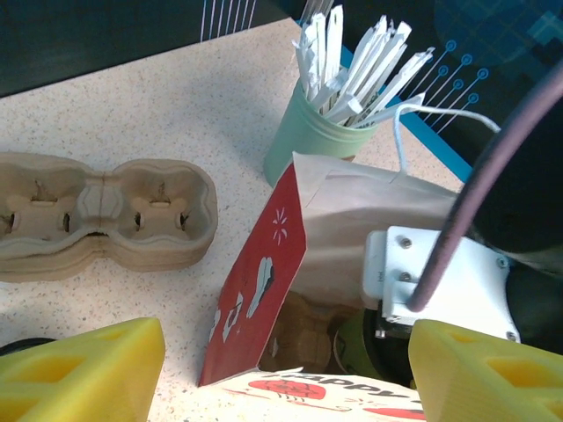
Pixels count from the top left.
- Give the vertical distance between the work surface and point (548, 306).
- approximately 28.0 cm
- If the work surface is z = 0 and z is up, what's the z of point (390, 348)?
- approximately 16.2 cm
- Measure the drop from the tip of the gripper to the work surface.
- approximately 30.2 cm
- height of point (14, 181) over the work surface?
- approximately 7.8 cm
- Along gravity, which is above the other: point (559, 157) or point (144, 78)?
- point (559, 157)
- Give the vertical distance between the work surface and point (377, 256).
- approximately 24.4 cm
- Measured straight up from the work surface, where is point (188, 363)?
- approximately 0.0 cm
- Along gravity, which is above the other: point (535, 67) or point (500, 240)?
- point (500, 240)
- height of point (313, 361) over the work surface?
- approximately 4.5 cm
